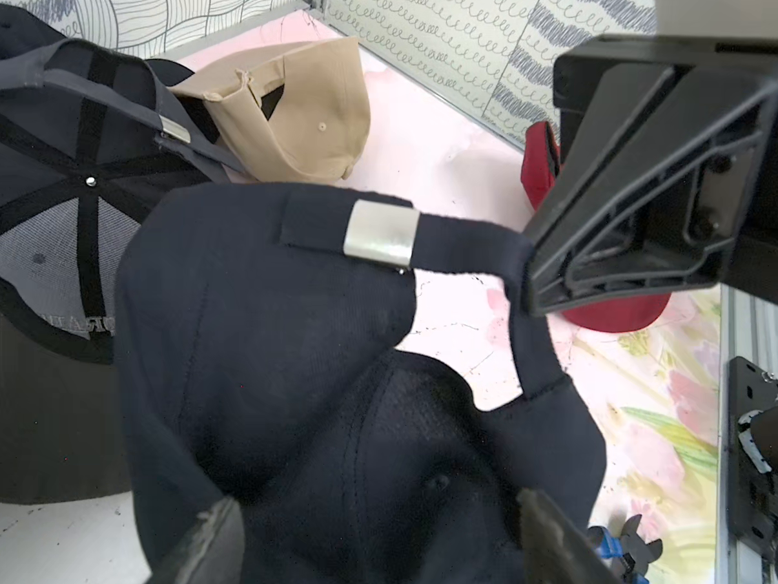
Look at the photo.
* **fingertip aim correction toward the tan cap at (306,112) (millimetres; use signs: + is right and up):** [-81, 21]
* **lateral move to align with the strap (millimetres; use signs: + is right):** 23
* **finger-to-gray cap at (37,185) gap (millimetres):** 364
* **jaw tip to the silver buckle distance (millimetres):** 63
* **fingertips to the strap along approach axis (millimetres):** 45
* **TCP to the tan cap at (306,112) along tool axis (millimetres):** 435
